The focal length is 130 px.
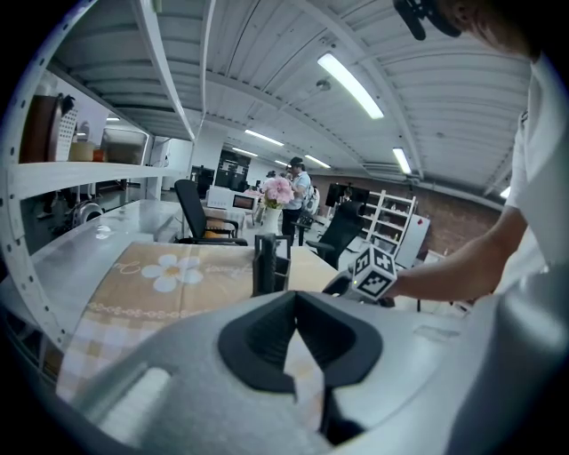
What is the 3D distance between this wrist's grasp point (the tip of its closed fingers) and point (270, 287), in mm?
134

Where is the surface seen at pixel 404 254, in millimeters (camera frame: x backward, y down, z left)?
(-3088, 823, -3247)

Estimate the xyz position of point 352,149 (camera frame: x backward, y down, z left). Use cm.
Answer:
(-353.9, -230.7, -187.7)

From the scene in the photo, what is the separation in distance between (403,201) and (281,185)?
4.461m

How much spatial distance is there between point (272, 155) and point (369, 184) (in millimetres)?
3862

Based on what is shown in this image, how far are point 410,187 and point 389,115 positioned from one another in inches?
108.70

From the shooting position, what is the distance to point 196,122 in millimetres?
3073

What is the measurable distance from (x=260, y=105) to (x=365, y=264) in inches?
143.87

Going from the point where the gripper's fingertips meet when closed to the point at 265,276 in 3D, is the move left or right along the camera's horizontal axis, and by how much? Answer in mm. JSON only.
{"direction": "left", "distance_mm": 51}

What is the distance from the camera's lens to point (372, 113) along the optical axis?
1.402 m

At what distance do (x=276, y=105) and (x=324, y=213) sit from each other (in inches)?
141.87

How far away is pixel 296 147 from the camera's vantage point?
14.933ft

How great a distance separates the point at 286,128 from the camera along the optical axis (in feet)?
10.909

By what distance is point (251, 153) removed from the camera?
4.637 metres

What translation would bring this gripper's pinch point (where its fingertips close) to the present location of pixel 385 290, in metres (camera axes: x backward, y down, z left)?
(-0.104, 0.072, -0.176)

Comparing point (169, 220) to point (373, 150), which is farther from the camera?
point (373, 150)

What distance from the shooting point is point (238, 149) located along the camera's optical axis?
4433mm

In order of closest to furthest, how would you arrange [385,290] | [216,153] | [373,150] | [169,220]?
[385,290]
[169,220]
[373,150]
[216,153]

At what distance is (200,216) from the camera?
3.136 ft

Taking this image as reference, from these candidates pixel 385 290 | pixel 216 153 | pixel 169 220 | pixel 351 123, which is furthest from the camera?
pixel 216 153

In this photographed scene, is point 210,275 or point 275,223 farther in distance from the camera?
point 275,223

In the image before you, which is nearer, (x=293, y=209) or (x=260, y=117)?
(x=293, y=209)

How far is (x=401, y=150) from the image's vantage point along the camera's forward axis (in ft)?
6.530

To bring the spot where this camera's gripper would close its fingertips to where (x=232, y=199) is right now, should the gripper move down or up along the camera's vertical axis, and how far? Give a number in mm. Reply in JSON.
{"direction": "up", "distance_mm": 389}

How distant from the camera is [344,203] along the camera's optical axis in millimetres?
1373

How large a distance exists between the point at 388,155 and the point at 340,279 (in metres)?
4.292

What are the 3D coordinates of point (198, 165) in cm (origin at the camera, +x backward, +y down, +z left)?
(-396.1, -211.9, 322.9)
